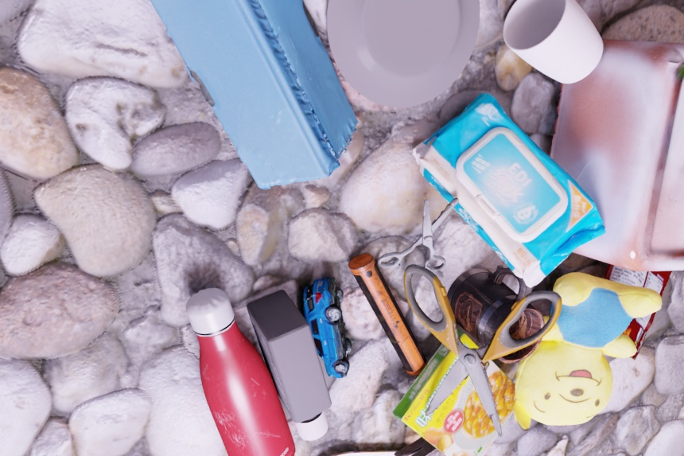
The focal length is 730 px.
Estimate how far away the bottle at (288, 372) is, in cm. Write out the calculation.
Edge pixels: (267, 295), (323, 436)
Real size across the line of sight ≈ 16.8 cm
Size in pixels = √((323 − 267)² + (436 − 295)²) = 152 px
Depth = focal length × real size ÷ size in pixels = 730 × 16.8 ÷ 152 = 80.7 cm
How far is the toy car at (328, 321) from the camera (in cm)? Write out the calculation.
Edge pixels: (317, 279), (335, 378)
Real size across the line of sight ≈ 11.4 cm
Size in pixels = √((335 − 317)² + (378 − 279)²) = 101 px
Depth = focal length × real size ÷ size in pixels = 730 × 11.4 ÷ 101 = 82.4 cm
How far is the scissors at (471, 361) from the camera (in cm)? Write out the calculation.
Edge pixels: (497, 274), (497, 434)
Real size across the line of sight ≈ 18.4 cm
Size in pixels = 434 − 274 = 160 px
Depth = focal length × real size ÷ size in pixels = 730 × 18.4 ÷ 160 = 83.9 cm
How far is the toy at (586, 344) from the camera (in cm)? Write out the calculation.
Edge pixels: (594, 275), (526, 429)
Real size across the line of sight ≈ 21.4 cm
Size in pixels = √((594 − 526)² + (429 − 275)²) = 168 px
Depth = focal length × real size ÷ size in pixels = 730 × 21.4 ÷ 168 = 93.0 cm
